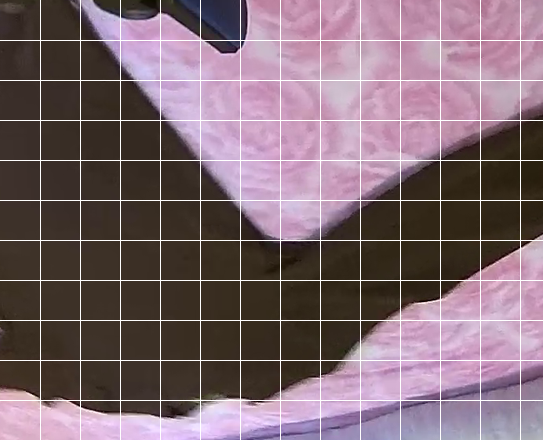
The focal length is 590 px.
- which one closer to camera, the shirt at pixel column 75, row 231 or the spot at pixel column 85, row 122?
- the spot at pixel column 85, row 122
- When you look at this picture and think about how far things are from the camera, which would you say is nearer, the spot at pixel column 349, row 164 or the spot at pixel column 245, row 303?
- the spot at pixel column 349, row 164
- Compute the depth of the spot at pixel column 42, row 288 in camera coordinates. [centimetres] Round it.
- 69 cm
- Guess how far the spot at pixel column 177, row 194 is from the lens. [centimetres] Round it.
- 55 cm
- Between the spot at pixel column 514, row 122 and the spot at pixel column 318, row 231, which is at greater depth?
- the spot at pixel column 318, row 231
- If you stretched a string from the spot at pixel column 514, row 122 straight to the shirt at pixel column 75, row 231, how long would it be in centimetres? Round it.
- 45 cm
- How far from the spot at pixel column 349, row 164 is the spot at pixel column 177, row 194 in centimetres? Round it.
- 17 cm
